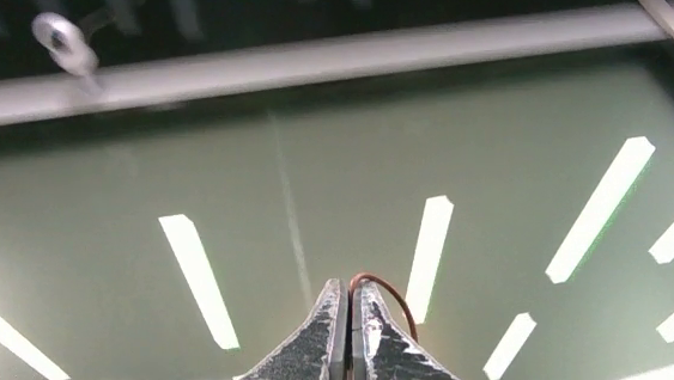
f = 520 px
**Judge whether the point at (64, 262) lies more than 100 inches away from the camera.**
no

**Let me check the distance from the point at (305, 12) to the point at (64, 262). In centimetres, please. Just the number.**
104.8

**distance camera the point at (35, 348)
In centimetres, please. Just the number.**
106.8

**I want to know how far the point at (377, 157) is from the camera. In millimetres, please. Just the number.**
1394

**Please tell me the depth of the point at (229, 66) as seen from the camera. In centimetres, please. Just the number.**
168.7

